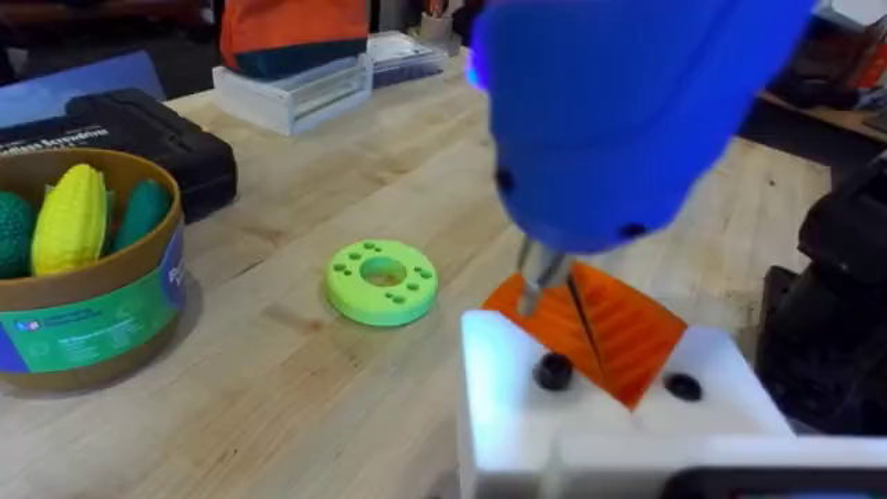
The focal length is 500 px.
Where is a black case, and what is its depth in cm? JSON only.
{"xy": [118, 119], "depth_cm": 45.3}
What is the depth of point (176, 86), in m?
2.533
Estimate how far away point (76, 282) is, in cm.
25.3
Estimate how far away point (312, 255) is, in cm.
43.8
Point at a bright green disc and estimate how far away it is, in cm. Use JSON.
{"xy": [380, 272], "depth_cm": 42.1}
